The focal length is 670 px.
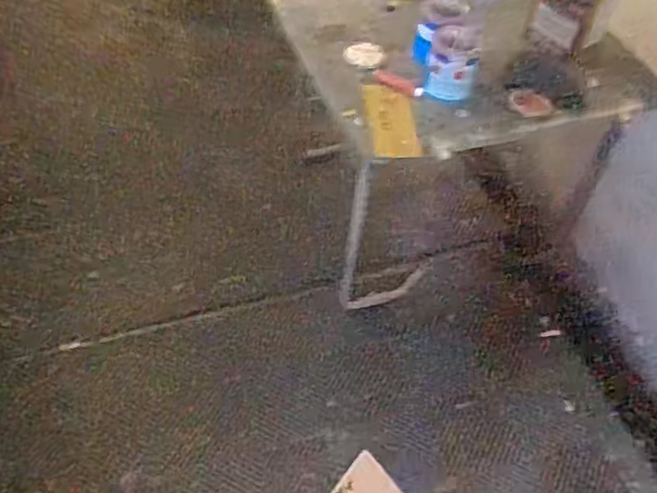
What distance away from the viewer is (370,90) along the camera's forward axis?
135.3 centimetres

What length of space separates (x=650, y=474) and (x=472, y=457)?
40.5cm

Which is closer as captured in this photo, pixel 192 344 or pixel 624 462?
pixel 624 462

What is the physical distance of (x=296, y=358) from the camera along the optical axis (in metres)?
1.825

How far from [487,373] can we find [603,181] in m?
0.607

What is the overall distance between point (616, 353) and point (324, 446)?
86.5 cm

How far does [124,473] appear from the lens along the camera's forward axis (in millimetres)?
1660

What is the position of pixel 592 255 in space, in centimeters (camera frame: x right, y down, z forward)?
(74.5, 2.4, 188.0)

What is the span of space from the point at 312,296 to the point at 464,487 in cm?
63.3

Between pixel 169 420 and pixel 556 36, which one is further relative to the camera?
pixel 169 420

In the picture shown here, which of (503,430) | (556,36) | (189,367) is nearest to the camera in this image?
(556,36)

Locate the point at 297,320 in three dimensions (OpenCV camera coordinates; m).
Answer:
(-0.085, 0.207, 1.851)

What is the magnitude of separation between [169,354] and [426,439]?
71.9 centimetres

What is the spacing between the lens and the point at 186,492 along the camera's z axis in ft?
5.521

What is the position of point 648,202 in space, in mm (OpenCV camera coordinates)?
(808, -112, 1683)

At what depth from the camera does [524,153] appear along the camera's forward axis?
199.1 cm

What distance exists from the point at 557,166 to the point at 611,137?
0.221 meters

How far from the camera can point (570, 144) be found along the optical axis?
184.7cm

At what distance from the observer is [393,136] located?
1.315 metres

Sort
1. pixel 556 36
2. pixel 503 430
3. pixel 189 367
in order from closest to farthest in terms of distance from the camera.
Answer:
1. pixel 556 36
2. pixel 503 430
3. pixel 189 367

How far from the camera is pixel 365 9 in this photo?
1538 millimetres

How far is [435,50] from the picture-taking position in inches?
53.40
